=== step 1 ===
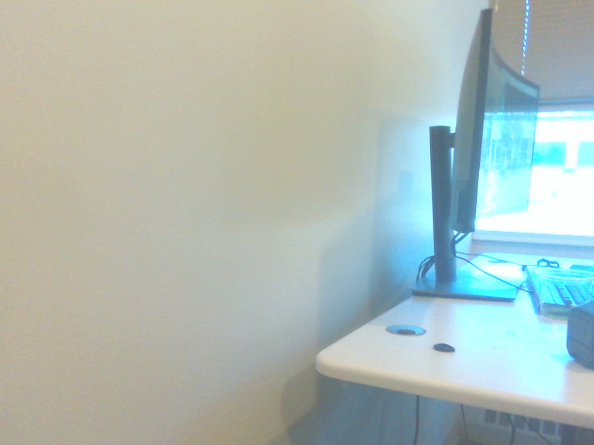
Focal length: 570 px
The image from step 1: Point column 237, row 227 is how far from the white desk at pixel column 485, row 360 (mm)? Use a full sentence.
The 3D distance between the white desk at pixel column 485, row 360 and point column 237, row 227 comes to 402 millimeters.

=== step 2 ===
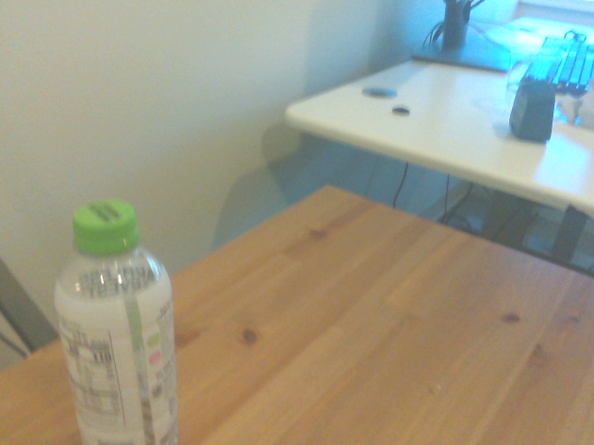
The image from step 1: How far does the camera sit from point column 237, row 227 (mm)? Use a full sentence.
Point column 237, row 227 is at a depth of 772 millimeters.

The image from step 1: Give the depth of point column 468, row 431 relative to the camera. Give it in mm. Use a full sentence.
In camera coordinates, point column 468, row 431 has a depth of 2229 millimeters.

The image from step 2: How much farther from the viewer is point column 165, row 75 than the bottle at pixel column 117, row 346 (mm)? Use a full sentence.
The range offset of point column 165, row 75 beyond the bottle at pixel column 117, row 346 is 523 millimeters.

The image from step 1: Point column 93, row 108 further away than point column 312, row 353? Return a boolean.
False

